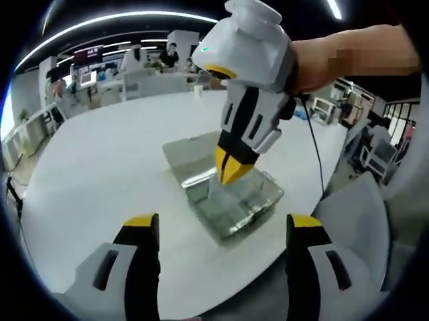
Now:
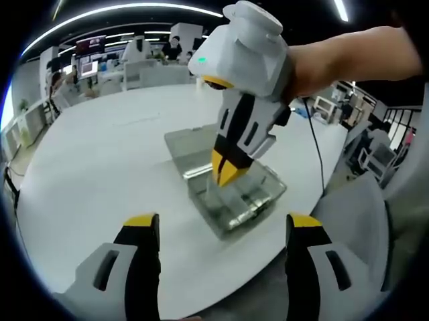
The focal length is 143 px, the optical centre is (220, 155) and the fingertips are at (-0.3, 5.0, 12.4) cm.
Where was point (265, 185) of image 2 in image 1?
[263, 191]
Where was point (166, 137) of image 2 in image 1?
[164, 148]
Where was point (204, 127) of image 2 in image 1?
[202, 136]
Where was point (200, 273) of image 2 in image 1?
[199, 278]
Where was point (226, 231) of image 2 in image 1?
[225, 236]
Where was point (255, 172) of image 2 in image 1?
[253, 178]
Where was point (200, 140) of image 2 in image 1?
[198, 149]
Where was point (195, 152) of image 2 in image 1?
[193, 161]
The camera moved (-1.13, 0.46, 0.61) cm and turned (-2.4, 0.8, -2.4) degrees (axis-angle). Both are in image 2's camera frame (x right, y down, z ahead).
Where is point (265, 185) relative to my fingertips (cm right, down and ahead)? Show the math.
Match in image 1: (263, 191)
Lens distortion: small
With the camera's turn undone = (263, 191) rotated by (2.4, -0.8, 2.4) degrees = (259, 186)
Parallax in x = 259 − 265 = -6 px, too small to triangulate
Estimated depth ≈ 30.1 cm
Right of the camera ≈ 10.1 cm
Down from the camera ≈ 6.7 cm
Offset = (right, down, depth) − fingertips = (10.1, 6.7, 30.1) − (-0.3, 5.0, 12.4) = (10.4, 1.7, 17.7) cm
Would the fingertips close on that exact spot? no
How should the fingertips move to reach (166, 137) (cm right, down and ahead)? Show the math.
Match in image 1: (164, 148)
Lens distortion: small
With the camera's turn undone = (164, 148) rotated by (2.4, -0.8, 2.4) degrees = (162, 140)
Parallax in x = 162 − 166 = -4 px, too small to triangulate
Estimated depth ≈ 29.1 cm
Right of the camera ≈ -11.6 cm
Down from the camera ≈ -3.9 cm
Offset = (right, down, depth) − fingertips = (-11.6, -3.9, 29.1) − (-0.3, 5.0, 12.4) = (-11.3, -8.9, 16.7) cm
Would the fingertips close on that exact spot? no
